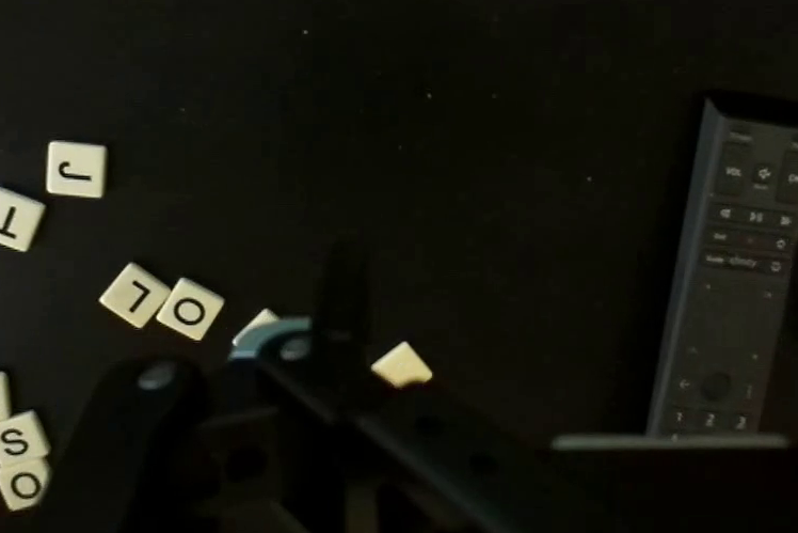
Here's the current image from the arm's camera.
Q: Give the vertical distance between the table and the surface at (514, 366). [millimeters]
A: About 0 millimetres.
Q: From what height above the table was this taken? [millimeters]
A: About 294 millimetres.
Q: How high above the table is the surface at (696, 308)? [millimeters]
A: About 20 millimetres.
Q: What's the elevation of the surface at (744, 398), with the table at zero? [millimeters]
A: About 22 millimetres.
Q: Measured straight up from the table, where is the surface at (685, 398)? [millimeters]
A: About 22 millimetres.
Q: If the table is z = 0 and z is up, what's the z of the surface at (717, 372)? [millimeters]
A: About 21 millimetres.
